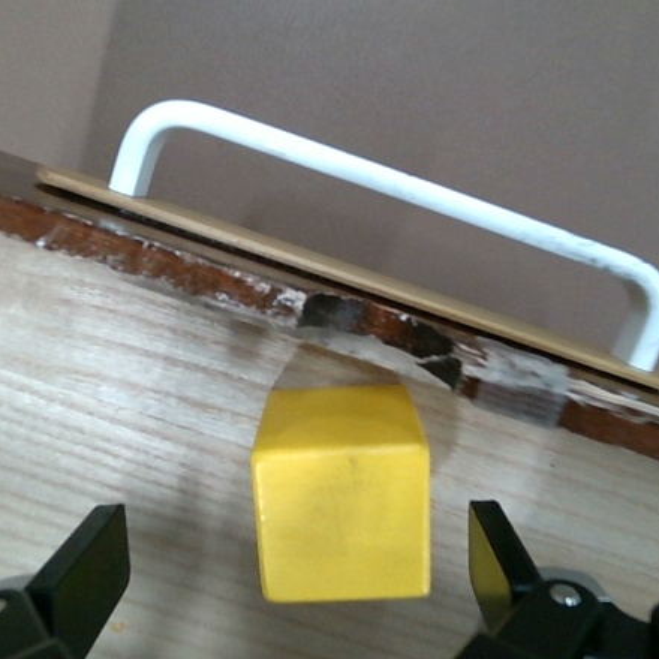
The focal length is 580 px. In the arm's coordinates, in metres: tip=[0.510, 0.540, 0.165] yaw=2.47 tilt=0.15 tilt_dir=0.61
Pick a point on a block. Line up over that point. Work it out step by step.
Block: at (342, 493)
Where the gripper would land: (299, 512)
Gap right in the image ≈ 0.013 m
Gap up in the image ≈ 0.010 m
Image right, in the arm's axes = (cos(yaw), sin(yaw)) = (cos(2.47), sin(2.47)) = (-0.783, 0.622)
Image up, in the arm's axes = (-sin(yaw), cos(yaw)) = (-0.622, -0.783)
Move = gap right · image right + gap up · image up = 0.013 · (-0.783, 0.622) + 0.010 · (-0.622, -0.783) = (-0.016, 0.000) m
New position = tip + move = (0.510, 0.540) + (-0.016, 0.000) = (0.494, 0.540) m
Distance to move = √((-0.016)² + 0.000²) = 0.016 m
Lined up before the move (within 0.02 m)? 0.016 < 0.02, so yes
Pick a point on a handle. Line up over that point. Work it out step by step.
Handle: at (409, 195)
Where the gripper would land: (299, 512)
Gap right in the image ≈ 0.031 m
Gap up in the image ≈ 0.087 m
Image right, in the arm's axes = (cos(yaw), sin(yaw)) = (cos(2.47), sin(2.47)) = (-0.783, 0.622)
Image up, in the arm's axes = (-sin(yaw), cos(yaw)) = (-0.622, -0.783)
Move = gap right · image right + gap up · image up = 0.031 · (-0.783, 0.622) + 0.087 · (-0.622, -0.783) = (-0.078, -0.049) m
New position = tip + move = (0.510, 0.540) + (-0.078, -0.049) = (0.432, 0.491) m
Distance to move = √((-0.078)² + (-0.049)²) = 0.092 m
Lined up before the move (within 0.02 m)? 0.092 ≥ 0.02, so no
